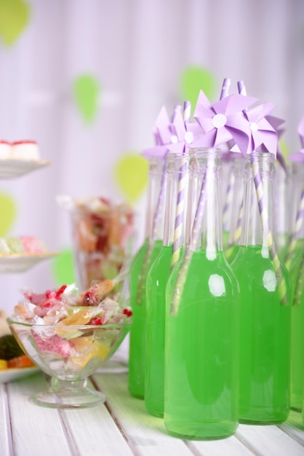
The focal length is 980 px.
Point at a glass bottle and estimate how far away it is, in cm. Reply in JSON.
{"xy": [203, 317], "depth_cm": 77.2}
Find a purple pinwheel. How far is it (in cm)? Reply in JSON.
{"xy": [223, 121], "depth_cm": 82.3}
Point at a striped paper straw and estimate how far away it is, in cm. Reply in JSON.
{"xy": [194, 229], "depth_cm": 78.1}
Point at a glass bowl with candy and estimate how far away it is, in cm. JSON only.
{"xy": [70, 339], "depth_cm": 83.7}
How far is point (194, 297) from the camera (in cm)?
77.1
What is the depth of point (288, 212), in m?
1.016
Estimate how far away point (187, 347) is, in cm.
77.6
